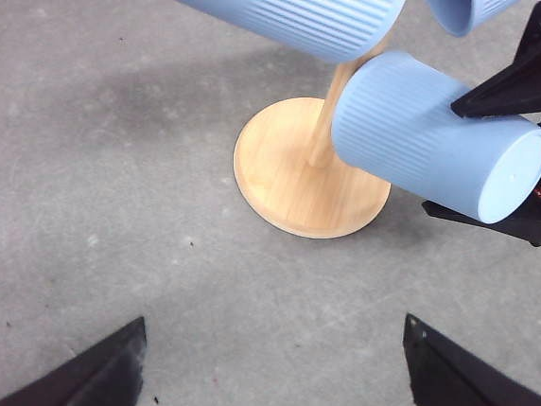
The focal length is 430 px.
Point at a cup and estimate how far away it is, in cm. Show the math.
Pixel: (397, 130)
Edges: (344, 90), (531, 191)
Size in the image = sqrt((531 - 344)^2 + (191 - 90)^2) = 213 px
Physical size ≈ 12.7 cm
Distance from the camera = focal length * physical size / size in the image = 430 * 12.7 / 213 = 25.6 cm
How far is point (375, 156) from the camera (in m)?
0.267
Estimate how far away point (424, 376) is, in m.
0.110
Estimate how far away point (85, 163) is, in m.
0.389
